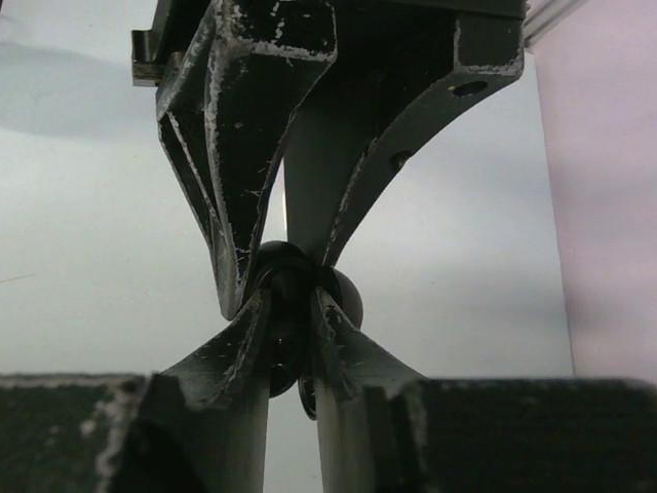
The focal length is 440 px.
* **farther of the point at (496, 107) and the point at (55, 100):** the point at (496, 107)
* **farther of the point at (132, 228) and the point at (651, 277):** the point at (651, 277)
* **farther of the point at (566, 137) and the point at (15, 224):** the point at (566, 137)
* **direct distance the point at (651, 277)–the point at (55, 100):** 672 mm
